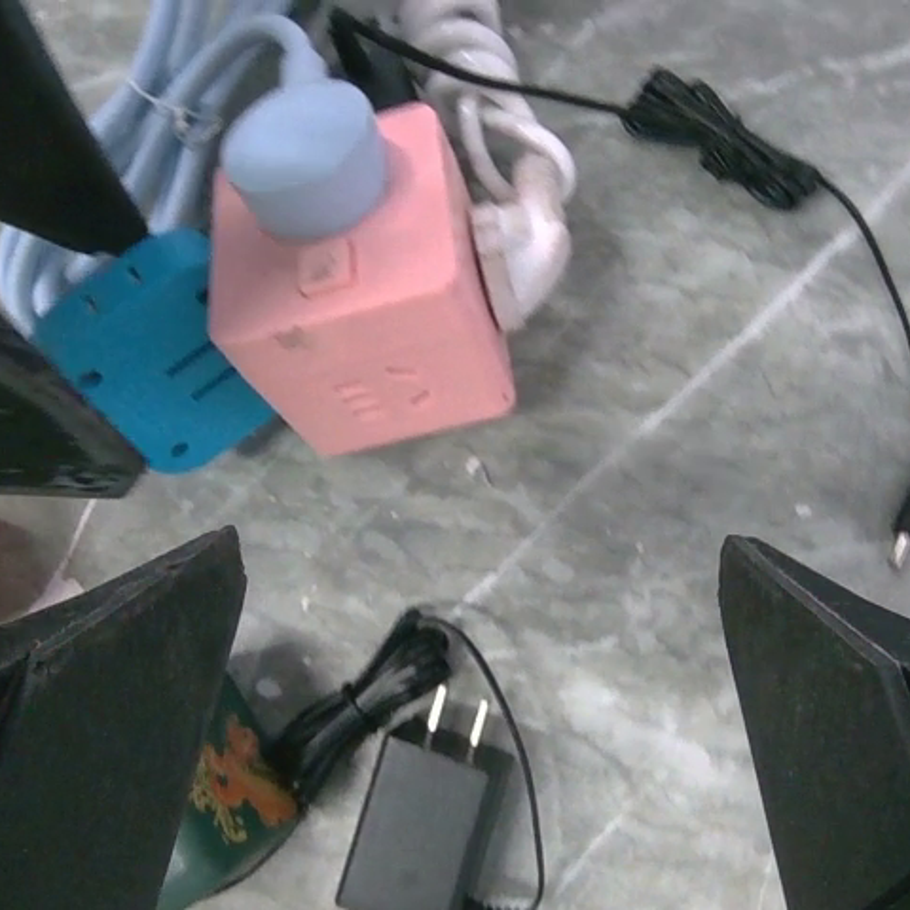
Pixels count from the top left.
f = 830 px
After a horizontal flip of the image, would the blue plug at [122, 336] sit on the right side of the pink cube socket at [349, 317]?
yes
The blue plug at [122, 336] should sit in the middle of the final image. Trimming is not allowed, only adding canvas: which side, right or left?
left
